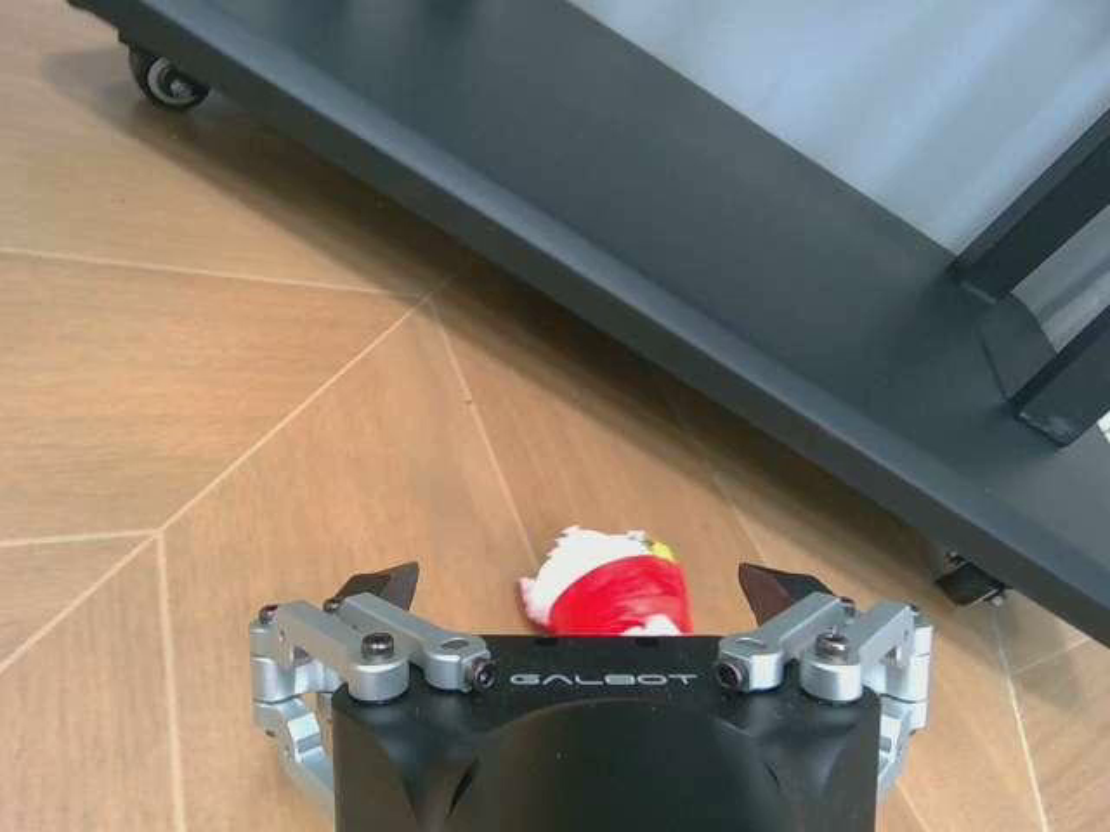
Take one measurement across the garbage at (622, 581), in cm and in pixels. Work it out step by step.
Actual span ≈ 6.3 cm
Edge pixels: (521, 581), (685, 581)
Span in the image = 685 - 521 = 164 px
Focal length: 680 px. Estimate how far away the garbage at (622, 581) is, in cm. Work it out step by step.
Distance = focal length · actual span / span in the image = 680 · 6.3 / 164 = 26.1 cm
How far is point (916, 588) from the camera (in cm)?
40.9
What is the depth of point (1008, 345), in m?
0.51
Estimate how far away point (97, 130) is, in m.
0.35
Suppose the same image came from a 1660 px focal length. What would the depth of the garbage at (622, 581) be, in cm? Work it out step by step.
Distance = focal length · actual span / span in the image = 1660 · 6.3 / 164 = 63.8 cm
